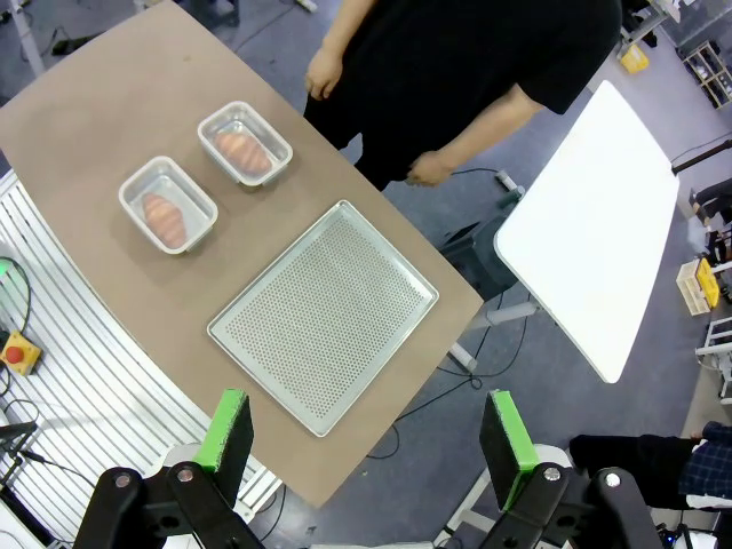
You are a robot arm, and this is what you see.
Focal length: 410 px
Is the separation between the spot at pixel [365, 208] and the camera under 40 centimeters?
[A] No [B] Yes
[A] No
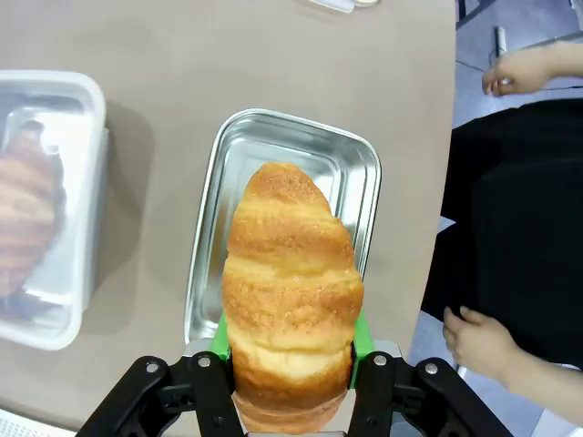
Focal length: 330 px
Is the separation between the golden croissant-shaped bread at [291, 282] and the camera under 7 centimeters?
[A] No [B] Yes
[A] No
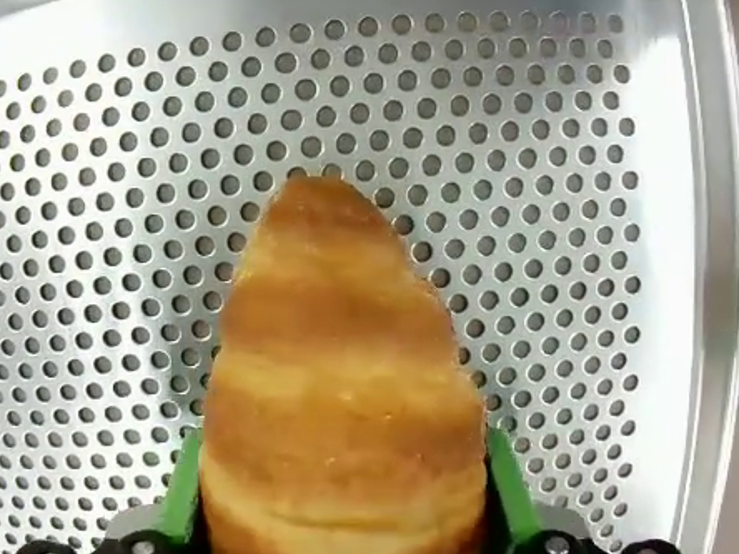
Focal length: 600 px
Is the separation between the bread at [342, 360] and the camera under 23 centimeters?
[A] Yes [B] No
[A] Yes
